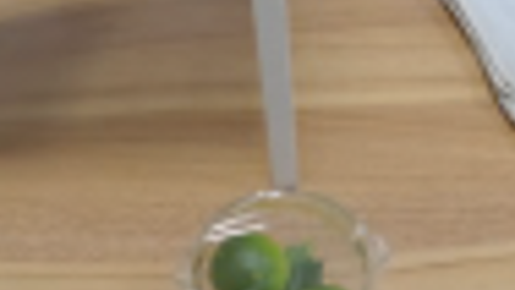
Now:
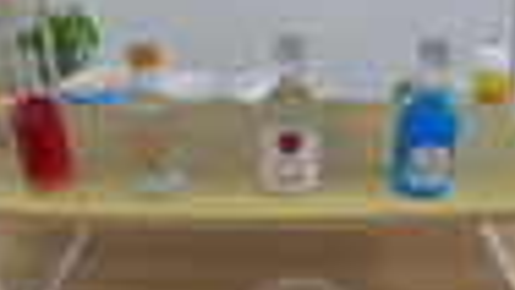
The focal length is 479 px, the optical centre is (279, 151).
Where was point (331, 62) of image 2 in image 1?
out of view
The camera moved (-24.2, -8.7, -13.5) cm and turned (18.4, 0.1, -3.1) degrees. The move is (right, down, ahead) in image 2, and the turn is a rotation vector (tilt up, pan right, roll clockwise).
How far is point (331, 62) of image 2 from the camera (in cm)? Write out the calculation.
In image 1: out of view, so can't triangulate
Estimated depth: about 212.5 cm
